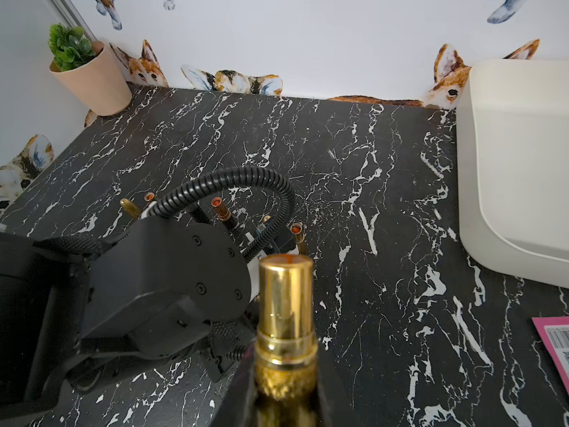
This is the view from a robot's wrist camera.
Does the spot at <522, 79> appear closer to the camera than the spot at <134, 399> in this picture? (Y/N) -> N
Camera distance of the spot at <194, 49>? (in m) -> 0.613
Which is further off, the spot at <170, 134> or the spot at <252, 397>? -> spot at <170, 134>
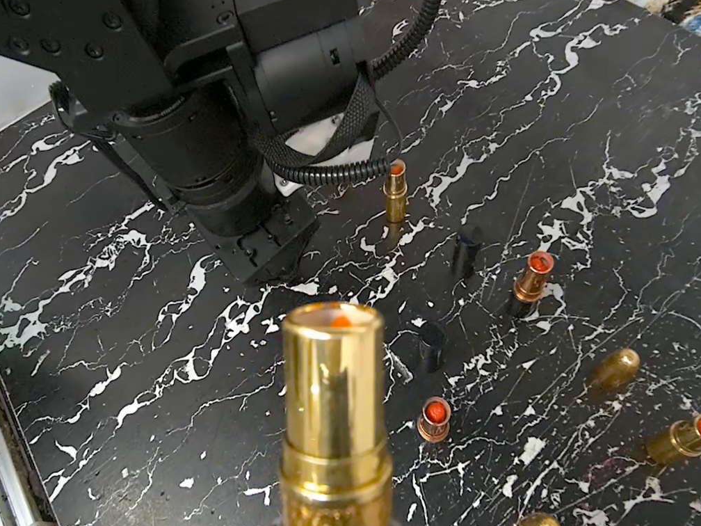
Does the spot at <500, 309> appear closer to the camera than the spot at <309, 76> in this picture? (Y/N) -> N
Camera distance of the spot at <273, 160>? (in m) -> 0.240
Which is further off, the spot at <654, 46> or the spot at <657, 462>? -> spot at <654, 46>
